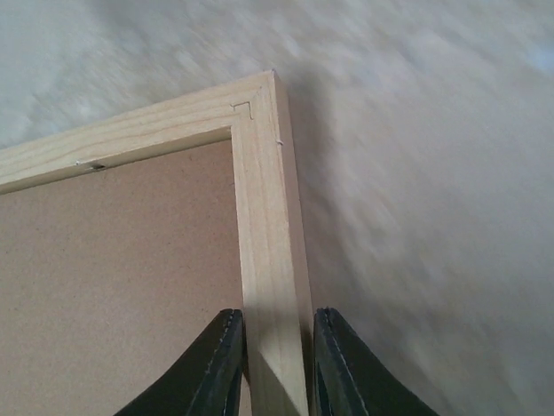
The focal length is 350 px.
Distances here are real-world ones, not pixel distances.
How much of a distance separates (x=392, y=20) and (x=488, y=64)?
0.033m

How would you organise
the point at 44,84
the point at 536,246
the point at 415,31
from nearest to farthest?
the point at 536,246 → the point at 415,31 → the point at 44,84

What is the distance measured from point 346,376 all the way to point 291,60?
101 millimetres

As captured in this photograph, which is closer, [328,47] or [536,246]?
[536,246]

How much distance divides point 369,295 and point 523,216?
45 millimetres

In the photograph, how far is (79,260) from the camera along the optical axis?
127 mm

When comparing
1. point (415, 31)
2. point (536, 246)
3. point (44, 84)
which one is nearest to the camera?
point (536, 246)

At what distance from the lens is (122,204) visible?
0.124 m

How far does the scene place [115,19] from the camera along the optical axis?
0.155 meters

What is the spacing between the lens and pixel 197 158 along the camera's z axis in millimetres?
116

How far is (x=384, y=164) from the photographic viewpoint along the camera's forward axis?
0.341 feet

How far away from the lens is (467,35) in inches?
4.05

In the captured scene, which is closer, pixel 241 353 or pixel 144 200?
pixel 241 353

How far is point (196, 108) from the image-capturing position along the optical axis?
110 millimetres

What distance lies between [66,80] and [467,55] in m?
0.163

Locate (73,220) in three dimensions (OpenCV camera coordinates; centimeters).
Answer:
(-7.7, 0.5, 13.0)

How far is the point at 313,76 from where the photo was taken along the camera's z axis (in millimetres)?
117

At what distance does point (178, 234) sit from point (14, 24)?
0.160 m

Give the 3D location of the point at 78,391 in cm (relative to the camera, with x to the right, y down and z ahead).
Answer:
(-6.8, 6.3, 11.8)

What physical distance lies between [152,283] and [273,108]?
0.069 metres

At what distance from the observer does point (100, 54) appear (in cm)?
15.3

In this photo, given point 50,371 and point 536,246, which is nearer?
point 536,246

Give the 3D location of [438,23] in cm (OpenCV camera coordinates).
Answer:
(5.0, -5.7, 10.7)
